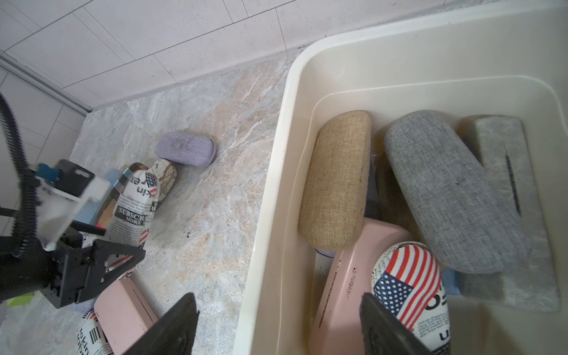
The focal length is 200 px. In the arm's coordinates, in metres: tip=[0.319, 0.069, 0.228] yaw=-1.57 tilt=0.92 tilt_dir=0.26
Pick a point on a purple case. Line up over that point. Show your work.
Purple case: at (185, 151)
Spot straight below the gripper: (324, 288)
Gap right in the image ≈ -0.260 m
Gap up in the image ≈ 0.241 m
Image right, in the arm's axes = (cos(yaw), sin(yaw)) = (cos(-1.57), sin(-1.57)) = (0.001, -1.000)
Image up, in the arm's axes = (-sin(yaw), cos(yaw)) = (1.000, 0.001)
Move = gap right × image right + gap up × image up = -0.260 × (0.001, -1.000) + 0.241 × (1.000, 0.001) = (0.241, 0.260) m
Goal = tip + move = (0.319, 0.069) + (0.241, 0.260) = (0.560, 0.329) m
Length of the move = √(0.241² + 0.260²) = 0.355 m
Already lined up (within 0.02 m)? 0.355 ≥ 0.02, so no
